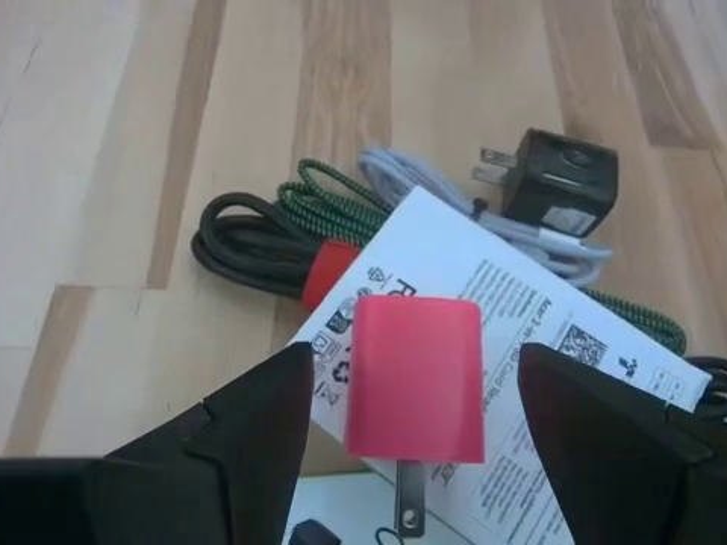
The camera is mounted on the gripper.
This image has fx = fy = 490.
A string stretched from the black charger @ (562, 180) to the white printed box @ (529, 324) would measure 7.0 cm.
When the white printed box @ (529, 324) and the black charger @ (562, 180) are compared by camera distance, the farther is the black charger.
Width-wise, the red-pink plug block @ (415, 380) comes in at 3.1 cm.
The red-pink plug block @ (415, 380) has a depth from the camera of 11.3 cm.
